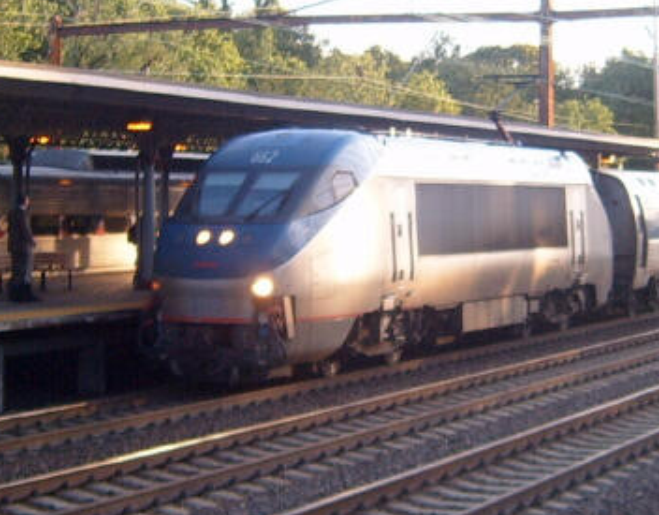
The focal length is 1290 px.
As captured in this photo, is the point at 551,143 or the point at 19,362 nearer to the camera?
the point at 19,362

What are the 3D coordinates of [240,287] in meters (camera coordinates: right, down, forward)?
(-0.93, 0.31, 13.86)

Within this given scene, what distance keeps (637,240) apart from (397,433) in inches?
494

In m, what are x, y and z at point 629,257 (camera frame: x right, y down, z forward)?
(5.61, 0.01, 23.68)

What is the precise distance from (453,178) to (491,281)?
1858 millimetres

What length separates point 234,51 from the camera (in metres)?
50.9

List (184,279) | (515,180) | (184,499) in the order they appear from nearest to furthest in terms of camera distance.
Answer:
(184,499) < (184,279) < (515,180)

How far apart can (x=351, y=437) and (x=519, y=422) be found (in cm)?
203

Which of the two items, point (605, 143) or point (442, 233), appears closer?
point (442, 233)

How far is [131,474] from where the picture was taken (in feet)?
35.3

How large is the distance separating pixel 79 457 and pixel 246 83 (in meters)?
44.1

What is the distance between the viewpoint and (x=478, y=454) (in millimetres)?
11018

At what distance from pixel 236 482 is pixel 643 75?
67.5 meters

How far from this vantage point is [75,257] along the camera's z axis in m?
26.2

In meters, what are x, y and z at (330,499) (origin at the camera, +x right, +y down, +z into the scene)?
(0.01, 1.75, 9.43)

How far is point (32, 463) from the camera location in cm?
1125

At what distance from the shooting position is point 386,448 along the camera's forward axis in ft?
38.2

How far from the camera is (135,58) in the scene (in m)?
46.1

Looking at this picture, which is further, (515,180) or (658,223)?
(658,223)

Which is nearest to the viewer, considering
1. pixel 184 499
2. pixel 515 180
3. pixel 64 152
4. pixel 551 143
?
pixel 184 499

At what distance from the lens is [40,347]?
16.0 m

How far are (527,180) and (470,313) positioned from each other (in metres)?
2.38

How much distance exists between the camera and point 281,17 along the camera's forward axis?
694 inches
